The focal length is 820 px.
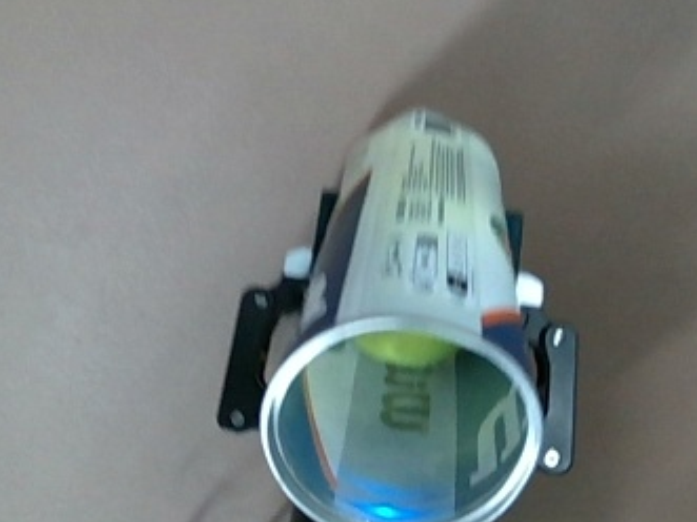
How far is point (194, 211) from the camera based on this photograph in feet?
1.385

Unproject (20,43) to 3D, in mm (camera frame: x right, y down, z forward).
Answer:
(-154, -103, 391)

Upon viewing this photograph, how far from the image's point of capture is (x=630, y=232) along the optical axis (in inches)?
16.05

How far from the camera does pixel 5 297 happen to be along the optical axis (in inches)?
17.93

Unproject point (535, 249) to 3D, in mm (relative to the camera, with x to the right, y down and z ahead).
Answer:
(97, -6, 416)

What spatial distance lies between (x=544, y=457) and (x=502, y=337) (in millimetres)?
111

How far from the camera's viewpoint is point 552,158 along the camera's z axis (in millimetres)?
394

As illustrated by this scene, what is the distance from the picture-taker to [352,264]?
0.244 m

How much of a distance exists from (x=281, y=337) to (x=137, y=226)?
132 millimetres

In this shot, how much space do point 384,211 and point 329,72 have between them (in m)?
0.143

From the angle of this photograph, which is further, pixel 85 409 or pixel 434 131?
pixel 85 409

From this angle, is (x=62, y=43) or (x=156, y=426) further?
(x=156, y=426)

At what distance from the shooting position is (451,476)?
252 mm

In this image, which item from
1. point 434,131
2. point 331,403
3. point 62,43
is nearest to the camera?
point 331,403

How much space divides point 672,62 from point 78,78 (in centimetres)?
28.0

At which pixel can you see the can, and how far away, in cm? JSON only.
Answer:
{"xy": [401, 360], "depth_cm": 30.0}

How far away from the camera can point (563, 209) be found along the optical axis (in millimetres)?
405

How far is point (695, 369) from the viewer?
1.445ft
